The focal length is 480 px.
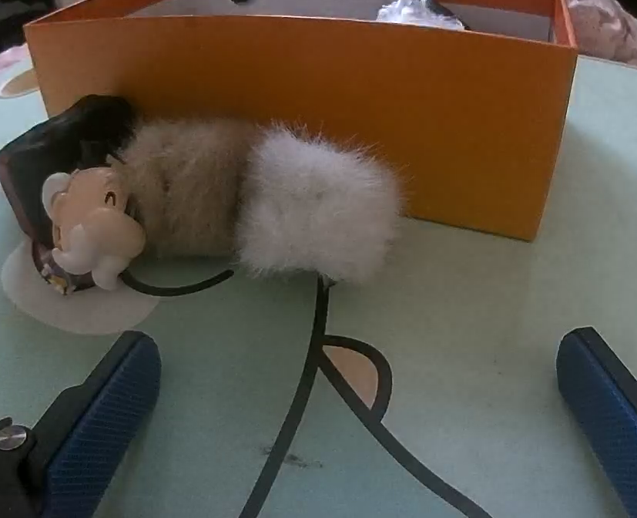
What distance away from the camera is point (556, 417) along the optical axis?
11.2cm

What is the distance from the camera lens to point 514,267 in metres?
0.153

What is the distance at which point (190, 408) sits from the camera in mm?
122

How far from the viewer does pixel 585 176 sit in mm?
189

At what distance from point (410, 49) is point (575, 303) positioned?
0.318 ft

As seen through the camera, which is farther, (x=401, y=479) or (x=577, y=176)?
(x=577, y=176)

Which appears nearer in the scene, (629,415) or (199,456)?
(629,415)

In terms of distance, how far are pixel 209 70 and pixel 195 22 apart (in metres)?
0.019

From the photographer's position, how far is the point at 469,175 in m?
0.151

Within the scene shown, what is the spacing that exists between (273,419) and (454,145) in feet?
0.326

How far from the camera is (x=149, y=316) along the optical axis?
0.479 ft

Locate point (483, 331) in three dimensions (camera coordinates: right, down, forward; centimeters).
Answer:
(4.9, 2.3, 13.6)

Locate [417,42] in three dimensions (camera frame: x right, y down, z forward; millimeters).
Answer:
(28, -61, 122)

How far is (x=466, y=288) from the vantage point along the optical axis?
149 mm

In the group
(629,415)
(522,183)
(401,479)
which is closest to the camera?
(629,415)

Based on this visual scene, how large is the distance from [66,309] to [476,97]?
0.495 feet

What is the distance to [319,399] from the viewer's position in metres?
0.124
